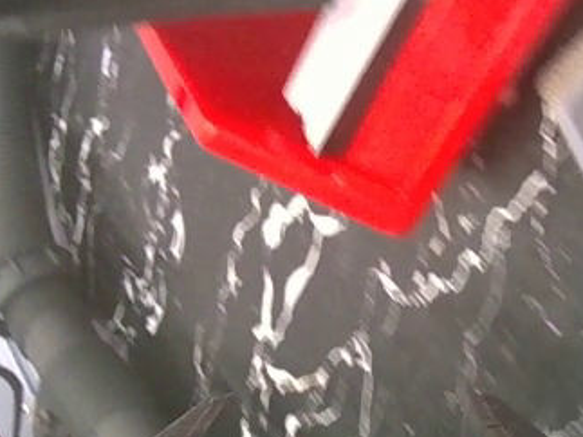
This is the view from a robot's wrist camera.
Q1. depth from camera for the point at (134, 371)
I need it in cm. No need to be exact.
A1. 44 cm, roughly.

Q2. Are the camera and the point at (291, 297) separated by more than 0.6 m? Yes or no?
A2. no

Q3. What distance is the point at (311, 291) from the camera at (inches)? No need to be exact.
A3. About 13 in from the camera.

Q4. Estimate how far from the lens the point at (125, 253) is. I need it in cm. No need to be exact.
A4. 47 cm from the camera.

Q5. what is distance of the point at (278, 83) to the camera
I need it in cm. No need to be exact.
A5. Roughly 24 cm from the viewpoint.

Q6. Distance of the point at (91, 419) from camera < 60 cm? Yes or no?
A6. yes

